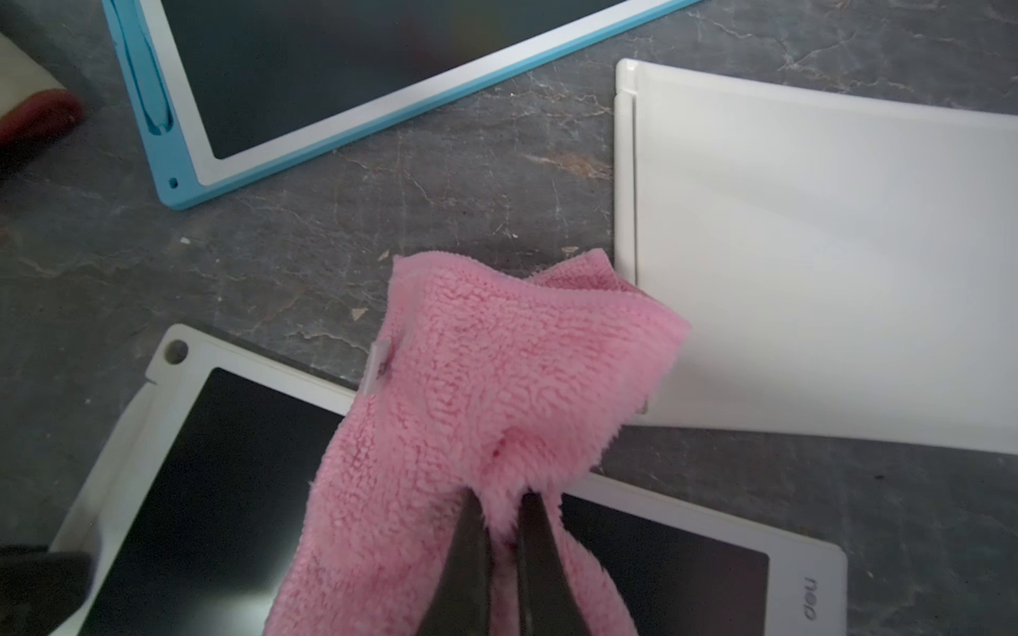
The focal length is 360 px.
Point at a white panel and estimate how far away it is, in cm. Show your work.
Position in the image: (827, 264)
Opposite edges: (803, 434), (830, 93)
Span in the image = √((830 - 803)² + (434 - 93)²) = 342 px
Real span ≈ 16.0 cm
Distance = focal length × real span / span in the image = 360 × 16.0 / 342 = 16.8 cm
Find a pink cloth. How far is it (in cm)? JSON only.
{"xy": [496, 385], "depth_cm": 9.1}
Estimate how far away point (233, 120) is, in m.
0.156
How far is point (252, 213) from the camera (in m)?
0.149
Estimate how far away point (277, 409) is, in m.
0.129
